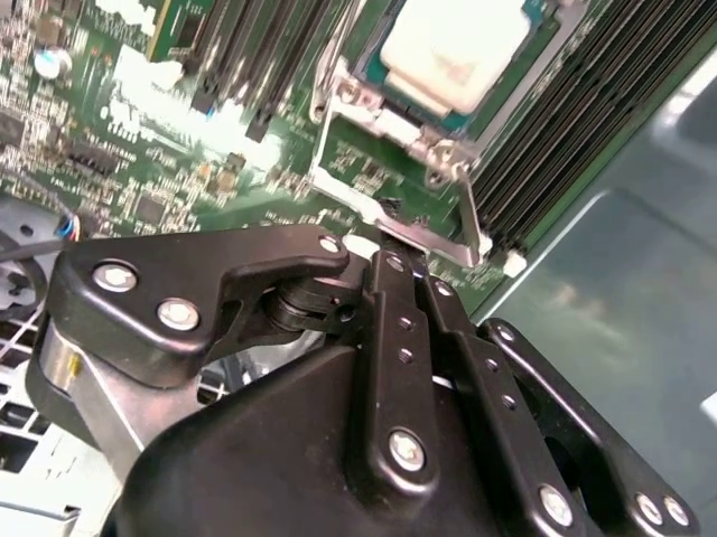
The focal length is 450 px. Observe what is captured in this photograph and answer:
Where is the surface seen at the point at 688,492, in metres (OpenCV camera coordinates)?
(0.090, 0.062, 0.120)

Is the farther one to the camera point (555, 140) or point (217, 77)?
point (555, 140)

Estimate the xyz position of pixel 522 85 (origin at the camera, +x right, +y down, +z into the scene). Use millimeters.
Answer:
(65, -71, 172)

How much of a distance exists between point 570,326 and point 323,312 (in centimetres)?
11.6

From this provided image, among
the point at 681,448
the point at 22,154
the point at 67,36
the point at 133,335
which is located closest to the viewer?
the point at 133,335

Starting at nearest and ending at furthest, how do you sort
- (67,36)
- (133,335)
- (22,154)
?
(133,335) < (67,36) < (22,154)

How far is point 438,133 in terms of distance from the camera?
0.177m

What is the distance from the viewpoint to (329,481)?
60 mm

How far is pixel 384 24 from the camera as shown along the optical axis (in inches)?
6.17

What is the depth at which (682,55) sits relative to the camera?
17.0cm

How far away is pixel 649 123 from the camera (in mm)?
184

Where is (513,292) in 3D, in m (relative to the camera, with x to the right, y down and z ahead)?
(0.077, 0.013, 0.217)

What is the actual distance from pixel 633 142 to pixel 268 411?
0.634 ft

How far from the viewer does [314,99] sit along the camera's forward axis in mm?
170

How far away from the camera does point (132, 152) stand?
17.8cm

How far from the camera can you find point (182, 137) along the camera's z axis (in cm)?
17.7

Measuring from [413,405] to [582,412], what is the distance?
53 mm

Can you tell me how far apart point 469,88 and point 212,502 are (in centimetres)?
15.9

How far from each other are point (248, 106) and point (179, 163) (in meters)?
0.043

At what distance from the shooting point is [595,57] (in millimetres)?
168

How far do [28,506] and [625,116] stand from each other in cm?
28.1

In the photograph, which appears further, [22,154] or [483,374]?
[22,154]

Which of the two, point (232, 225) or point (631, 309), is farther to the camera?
point (232, 225)
